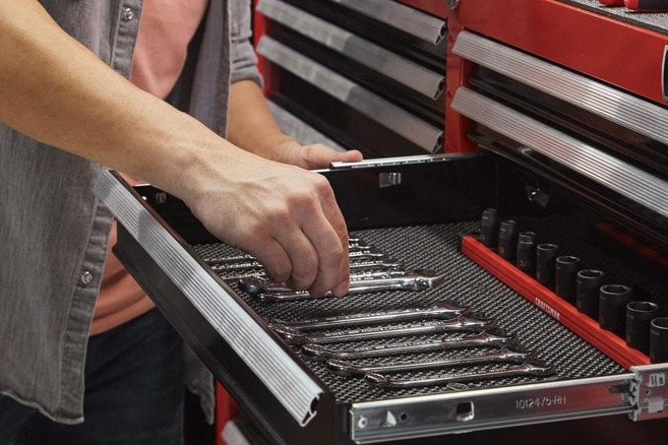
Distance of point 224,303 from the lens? about 175 cm
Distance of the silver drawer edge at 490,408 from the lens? about 158 cm
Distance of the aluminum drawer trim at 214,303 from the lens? about 176 cm
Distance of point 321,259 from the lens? about 186 cm
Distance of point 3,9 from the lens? about 196 cm
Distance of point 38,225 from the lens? about 231 cm
